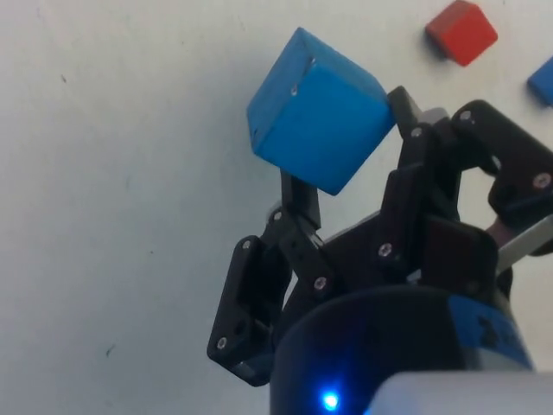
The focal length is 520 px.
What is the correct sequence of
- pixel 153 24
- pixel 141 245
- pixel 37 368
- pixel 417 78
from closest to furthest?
pixel 153 24 → pixel 417 78 → pixel 141 245 → pixel 37 368

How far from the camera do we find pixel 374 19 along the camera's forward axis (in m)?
0.349

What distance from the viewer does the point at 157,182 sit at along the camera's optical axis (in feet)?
1.307

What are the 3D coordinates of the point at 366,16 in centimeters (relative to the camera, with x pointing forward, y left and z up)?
(34.8, -5.8, 13.2)

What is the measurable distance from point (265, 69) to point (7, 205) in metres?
0.219

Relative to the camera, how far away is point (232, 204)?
1.355 feet

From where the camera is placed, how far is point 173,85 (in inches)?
14.25

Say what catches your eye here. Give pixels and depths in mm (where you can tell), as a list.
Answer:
- small blue block [543,82]
- large blue block [316,120]
- small red block [461,32]: 331 mm

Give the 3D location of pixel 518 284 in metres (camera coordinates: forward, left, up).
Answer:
(0.476, -0.216, -0.061)

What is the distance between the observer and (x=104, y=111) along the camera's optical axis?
36.8 cm

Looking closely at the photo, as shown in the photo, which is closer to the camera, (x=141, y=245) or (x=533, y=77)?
(x=533, y=77)

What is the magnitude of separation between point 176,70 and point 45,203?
5.75 inches

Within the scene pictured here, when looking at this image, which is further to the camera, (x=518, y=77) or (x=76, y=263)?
(x=76, y=263)

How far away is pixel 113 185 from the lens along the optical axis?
0.397 metres

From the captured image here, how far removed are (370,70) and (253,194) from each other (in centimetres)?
12.6

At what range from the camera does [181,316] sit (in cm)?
46.6

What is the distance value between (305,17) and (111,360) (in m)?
0.342

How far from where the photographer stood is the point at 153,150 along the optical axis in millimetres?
385
